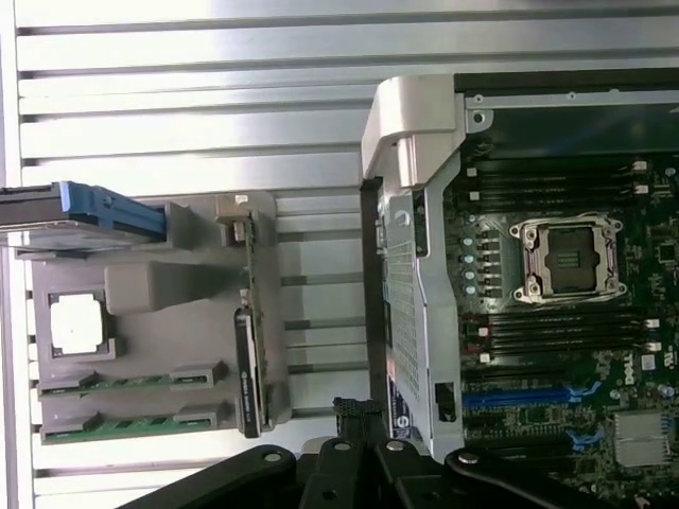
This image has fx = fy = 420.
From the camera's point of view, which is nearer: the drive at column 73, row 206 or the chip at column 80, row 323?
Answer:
The drive.
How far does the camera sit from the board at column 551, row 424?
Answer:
36.3 cm.
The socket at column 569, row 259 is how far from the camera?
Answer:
36.4 cm.
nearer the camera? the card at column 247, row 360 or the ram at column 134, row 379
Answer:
The card.
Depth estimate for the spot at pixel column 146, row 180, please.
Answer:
37.6 cm.
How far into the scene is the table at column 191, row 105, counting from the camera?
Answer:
38.0 cm.
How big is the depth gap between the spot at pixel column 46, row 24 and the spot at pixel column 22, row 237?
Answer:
12.6 cm.
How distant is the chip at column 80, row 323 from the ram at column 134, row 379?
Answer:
6.5 cm.
